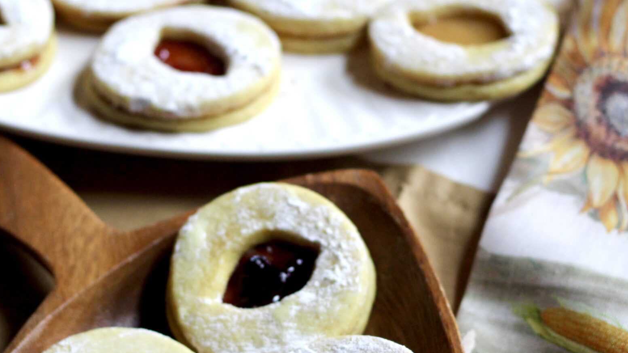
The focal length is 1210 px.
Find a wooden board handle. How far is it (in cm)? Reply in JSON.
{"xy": [19, 201], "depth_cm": 40.8}
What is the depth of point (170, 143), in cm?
43.0
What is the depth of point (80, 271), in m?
0.387
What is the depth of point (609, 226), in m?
0.413
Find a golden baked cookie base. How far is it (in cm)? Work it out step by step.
Pixel: (171, 125)
Edges: (78, 100), (262, 110)
Size in pixels = √((262 − 78)² + (110 − 100)²) = 184 px
Actual size ≈ 6.7 cm
Depth = focal length × actual size ÷ size in pixels = 1210 × 6.7 ÷ 184 = 44.1 cm
